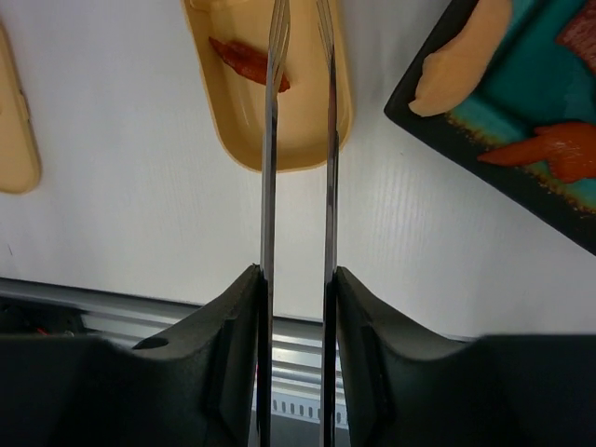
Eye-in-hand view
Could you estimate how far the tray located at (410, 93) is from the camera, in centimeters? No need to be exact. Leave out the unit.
24

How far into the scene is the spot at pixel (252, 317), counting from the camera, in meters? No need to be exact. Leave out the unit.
0.12

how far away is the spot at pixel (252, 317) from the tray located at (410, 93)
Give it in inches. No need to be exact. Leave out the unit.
8

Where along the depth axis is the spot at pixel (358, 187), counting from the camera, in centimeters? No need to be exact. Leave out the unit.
31

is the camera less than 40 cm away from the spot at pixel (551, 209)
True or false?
true

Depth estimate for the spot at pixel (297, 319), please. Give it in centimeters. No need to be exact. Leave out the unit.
38

